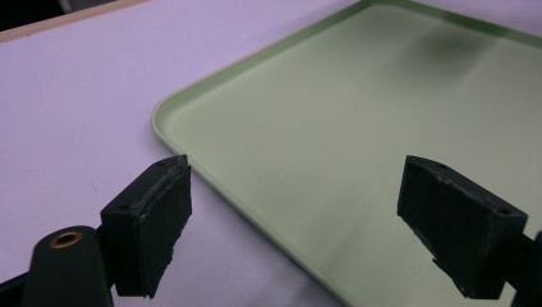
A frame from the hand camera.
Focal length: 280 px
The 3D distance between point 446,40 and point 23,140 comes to 0.434 metres.
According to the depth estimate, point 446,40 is 0.327 metres from the camera.
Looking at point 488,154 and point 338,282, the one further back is point 488,154.
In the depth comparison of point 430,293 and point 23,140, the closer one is point 430,293.
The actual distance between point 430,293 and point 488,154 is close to 0.128 metres.
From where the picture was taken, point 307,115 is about 0.234 metres away.
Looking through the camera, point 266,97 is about 0.248 metres away.
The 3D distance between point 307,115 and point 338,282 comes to 0.132 metres.
